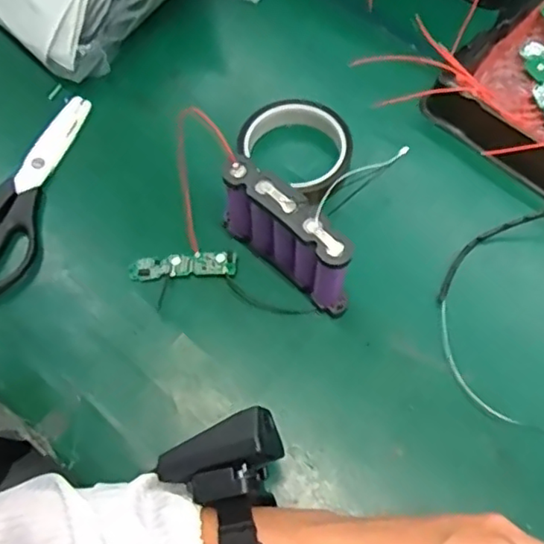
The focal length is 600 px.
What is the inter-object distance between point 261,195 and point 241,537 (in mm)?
215

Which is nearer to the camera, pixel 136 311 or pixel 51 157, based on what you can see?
pixel 136 311

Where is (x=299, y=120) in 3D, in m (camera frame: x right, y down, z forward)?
(0.023, -0.123, 0.495)

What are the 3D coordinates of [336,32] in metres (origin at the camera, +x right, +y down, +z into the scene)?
(0.062, -0.228, 0.584)

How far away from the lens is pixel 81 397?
1.388ft

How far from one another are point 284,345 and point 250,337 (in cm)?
2.6

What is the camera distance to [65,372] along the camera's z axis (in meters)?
0.433

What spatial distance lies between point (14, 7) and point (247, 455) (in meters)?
0.492

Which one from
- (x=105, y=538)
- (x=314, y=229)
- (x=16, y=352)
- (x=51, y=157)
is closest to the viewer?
(x=105, y=538)

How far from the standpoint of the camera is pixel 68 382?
0.430 metres

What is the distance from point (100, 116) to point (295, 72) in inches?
7.26

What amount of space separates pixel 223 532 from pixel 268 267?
0.207 m

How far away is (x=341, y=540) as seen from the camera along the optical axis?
1.044ft

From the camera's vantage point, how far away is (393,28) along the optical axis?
1.887 ft

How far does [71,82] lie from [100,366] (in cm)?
27.2

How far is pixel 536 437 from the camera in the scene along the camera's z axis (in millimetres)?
398

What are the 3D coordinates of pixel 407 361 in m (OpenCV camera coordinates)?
(0.098, 0.065, 0.427)

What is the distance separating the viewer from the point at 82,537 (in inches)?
12.67

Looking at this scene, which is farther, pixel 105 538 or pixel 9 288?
pixel 9 288

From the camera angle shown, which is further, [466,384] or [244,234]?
[244,234]

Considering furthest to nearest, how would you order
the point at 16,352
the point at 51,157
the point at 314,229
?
the point at 51,157 → the point at 16,352 → the point at 314,229

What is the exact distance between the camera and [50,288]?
46.4 cm

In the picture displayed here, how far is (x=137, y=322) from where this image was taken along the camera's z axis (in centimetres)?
45.2
